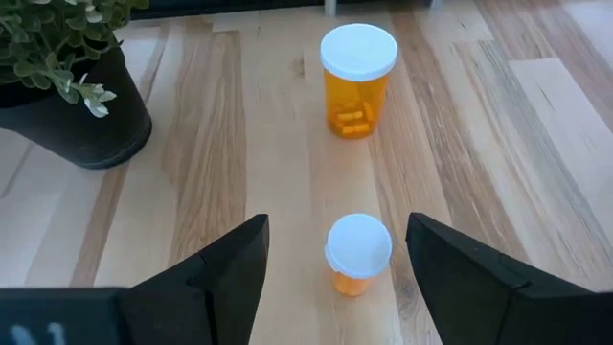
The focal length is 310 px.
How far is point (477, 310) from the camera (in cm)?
6.8
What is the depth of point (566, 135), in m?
0.223
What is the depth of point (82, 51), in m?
0.152
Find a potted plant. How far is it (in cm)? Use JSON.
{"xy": [71, 101], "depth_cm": 13.0}
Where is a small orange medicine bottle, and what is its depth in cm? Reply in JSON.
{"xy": [358, 44], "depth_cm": 18.6}
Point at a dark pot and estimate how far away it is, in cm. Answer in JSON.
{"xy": [97, 142], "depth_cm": 20.3}
